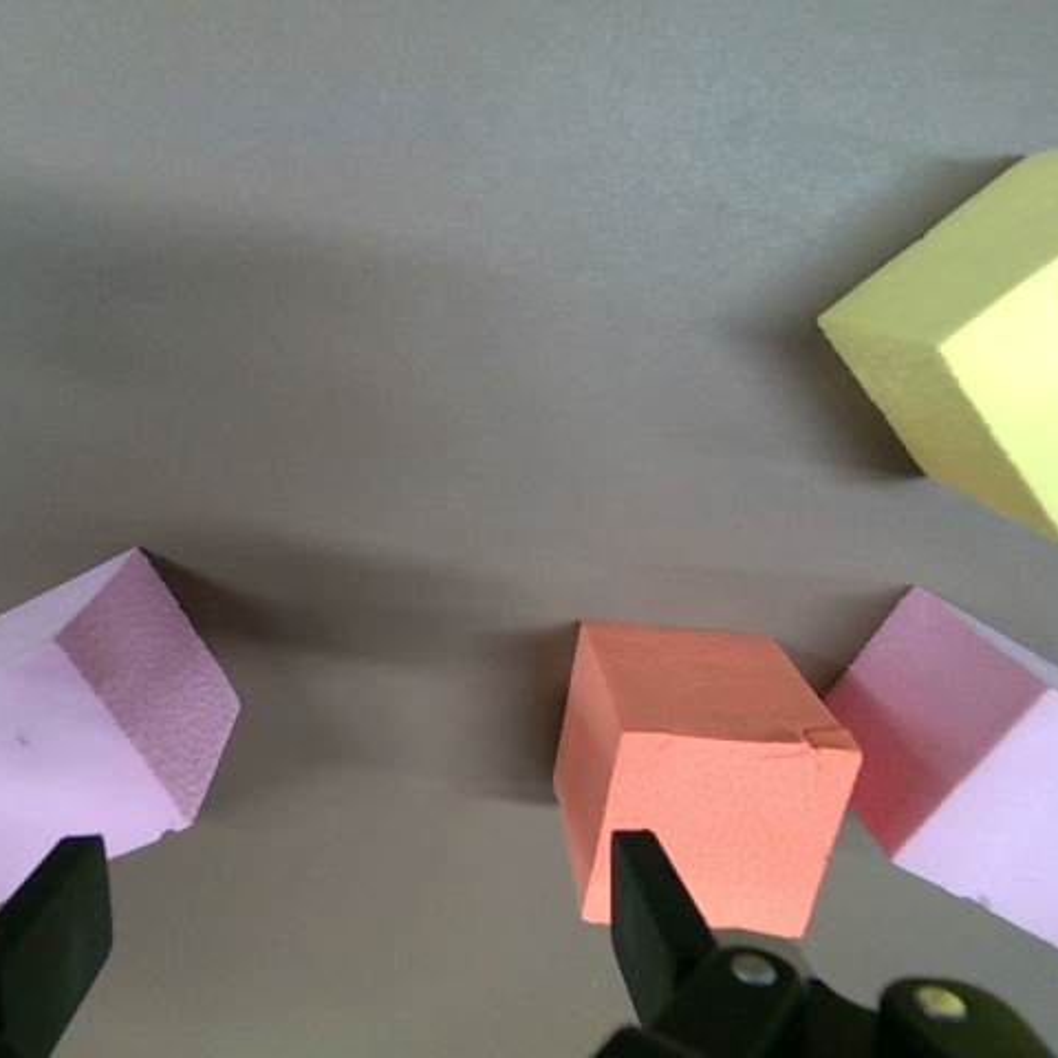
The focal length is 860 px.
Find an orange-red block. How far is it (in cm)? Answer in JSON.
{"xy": [702, 765], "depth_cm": 20.5}
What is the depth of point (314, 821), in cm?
28.6
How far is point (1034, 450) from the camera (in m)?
0.179
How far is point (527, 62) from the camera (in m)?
0.206
